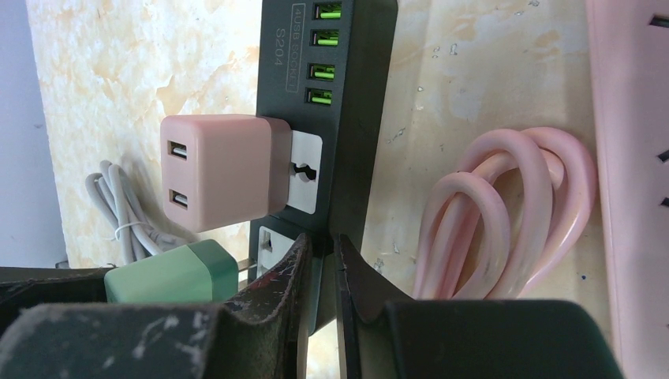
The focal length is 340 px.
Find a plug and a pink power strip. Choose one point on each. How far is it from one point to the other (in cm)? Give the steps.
Plug: at (224, 150), depth ≈ 12.0 cm
Pink power strip: at (628, 21), depth ≈ 7.9 cm
Gap in the image plane ≈ 11.0 cm
Depth gap = 12.0 − 7.9 = 4.1 cm
Total distance = √(gap in the image plane² + depth gap²) = √(11.0² + 4.1²) = 11.7 cm
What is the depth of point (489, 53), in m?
0.123
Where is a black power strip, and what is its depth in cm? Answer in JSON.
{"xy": [326, 39], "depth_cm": 13.1}
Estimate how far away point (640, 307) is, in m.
0.086
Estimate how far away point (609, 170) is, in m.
0.086
